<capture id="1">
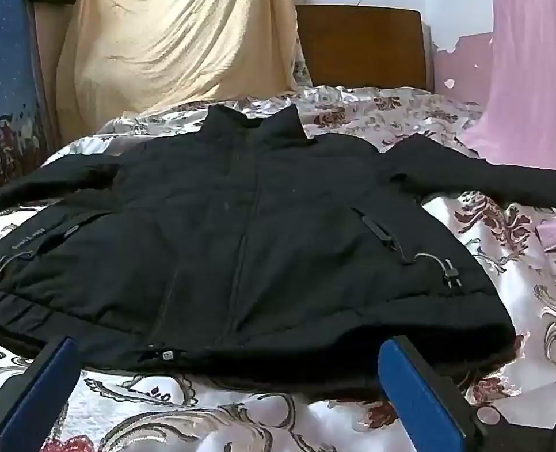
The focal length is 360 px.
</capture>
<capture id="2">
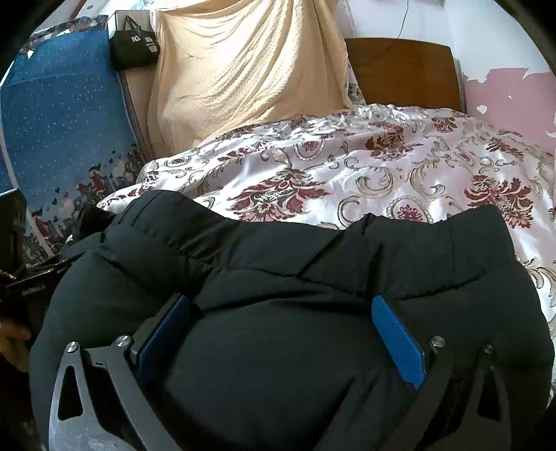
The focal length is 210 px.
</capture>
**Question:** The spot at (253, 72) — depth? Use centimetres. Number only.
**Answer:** 82.3

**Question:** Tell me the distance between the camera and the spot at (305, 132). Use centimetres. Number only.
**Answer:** 68.5

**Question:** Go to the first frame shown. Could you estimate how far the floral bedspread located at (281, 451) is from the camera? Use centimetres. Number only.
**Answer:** 12.6

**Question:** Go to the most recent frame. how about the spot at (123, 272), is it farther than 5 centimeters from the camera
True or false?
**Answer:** true

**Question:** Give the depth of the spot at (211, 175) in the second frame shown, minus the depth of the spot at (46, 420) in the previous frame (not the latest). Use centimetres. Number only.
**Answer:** 30.9

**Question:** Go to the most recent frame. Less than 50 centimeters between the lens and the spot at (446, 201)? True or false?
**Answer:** true

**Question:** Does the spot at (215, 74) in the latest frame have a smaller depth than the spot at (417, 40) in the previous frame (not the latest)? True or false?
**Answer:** true

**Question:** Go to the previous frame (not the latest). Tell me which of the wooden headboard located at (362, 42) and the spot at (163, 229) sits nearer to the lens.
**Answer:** spot at (163, 229)

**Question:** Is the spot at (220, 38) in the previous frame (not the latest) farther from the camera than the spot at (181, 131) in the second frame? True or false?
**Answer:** true

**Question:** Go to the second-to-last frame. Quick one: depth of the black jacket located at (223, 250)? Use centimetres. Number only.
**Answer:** 32.9

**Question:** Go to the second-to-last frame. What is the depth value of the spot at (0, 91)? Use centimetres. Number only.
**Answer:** 91.9

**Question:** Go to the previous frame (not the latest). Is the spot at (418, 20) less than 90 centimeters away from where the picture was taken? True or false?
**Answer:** false

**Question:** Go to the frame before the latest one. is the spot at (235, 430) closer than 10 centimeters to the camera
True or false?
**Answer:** false

